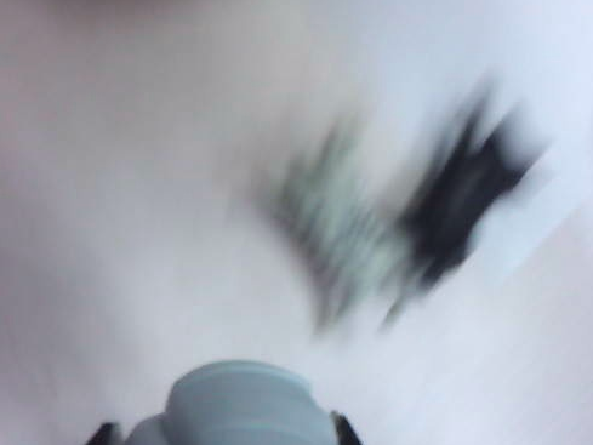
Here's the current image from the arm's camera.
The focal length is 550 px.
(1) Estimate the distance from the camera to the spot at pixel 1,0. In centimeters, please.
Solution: Roughly 13.9 centimetres.
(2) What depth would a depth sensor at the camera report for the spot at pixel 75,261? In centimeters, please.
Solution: I'd say 15.0 centimetres.
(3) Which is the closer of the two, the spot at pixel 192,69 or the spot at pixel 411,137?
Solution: I'd say the spot at pixel 192,69.
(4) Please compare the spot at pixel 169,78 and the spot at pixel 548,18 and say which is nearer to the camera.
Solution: The spot at pixel 169,78 sits closer.
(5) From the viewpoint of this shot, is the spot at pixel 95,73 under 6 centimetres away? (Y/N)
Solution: N
